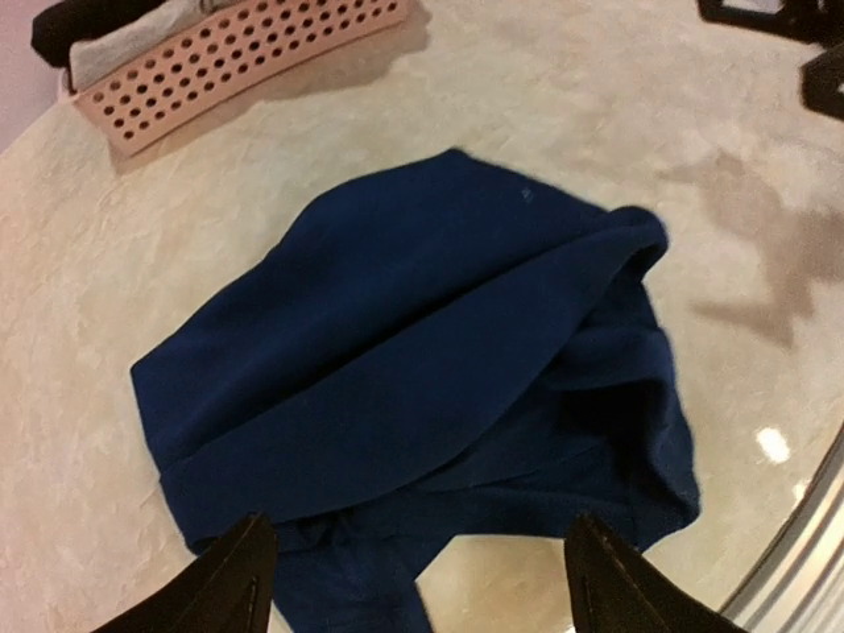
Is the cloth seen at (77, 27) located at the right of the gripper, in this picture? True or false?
False.
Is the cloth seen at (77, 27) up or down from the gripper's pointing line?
Up.
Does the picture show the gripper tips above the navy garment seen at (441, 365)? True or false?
False.
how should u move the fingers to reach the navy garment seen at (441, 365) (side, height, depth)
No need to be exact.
0.01m right / 0.00m up / 0.07m forward.
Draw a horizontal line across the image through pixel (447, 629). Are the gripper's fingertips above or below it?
Above.
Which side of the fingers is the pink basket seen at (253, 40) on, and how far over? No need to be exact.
0.12m left.
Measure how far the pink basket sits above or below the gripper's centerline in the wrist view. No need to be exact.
0.15m up.
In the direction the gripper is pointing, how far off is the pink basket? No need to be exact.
0.27m.
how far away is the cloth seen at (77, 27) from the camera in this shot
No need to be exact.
0.19m.
